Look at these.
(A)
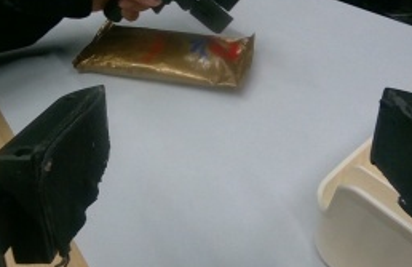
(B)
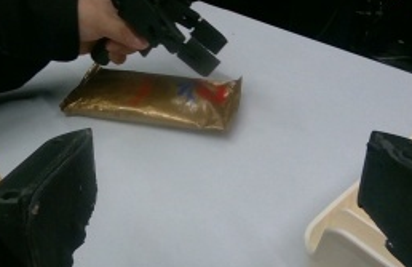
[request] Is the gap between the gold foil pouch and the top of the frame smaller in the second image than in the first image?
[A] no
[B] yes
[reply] A
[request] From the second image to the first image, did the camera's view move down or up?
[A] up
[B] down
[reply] B
